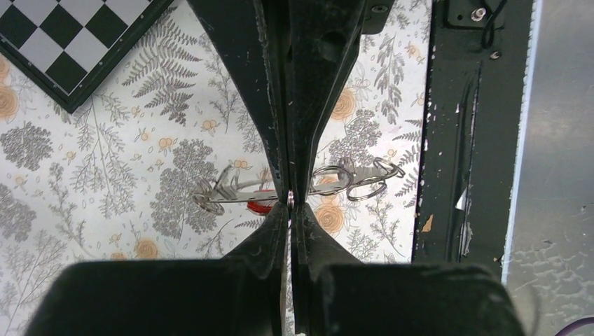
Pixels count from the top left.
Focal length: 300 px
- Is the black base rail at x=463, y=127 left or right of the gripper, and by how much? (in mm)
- Looks like 211 millimeters to the right.
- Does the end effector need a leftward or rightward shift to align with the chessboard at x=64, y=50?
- Left, I think.
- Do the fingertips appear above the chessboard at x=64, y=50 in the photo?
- No.
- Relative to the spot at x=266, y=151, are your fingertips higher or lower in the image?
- In the image, the fingertips appear lower than the spot at x=266, y=151.
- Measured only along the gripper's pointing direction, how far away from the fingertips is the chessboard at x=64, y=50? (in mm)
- Approx. 242 millimeters.
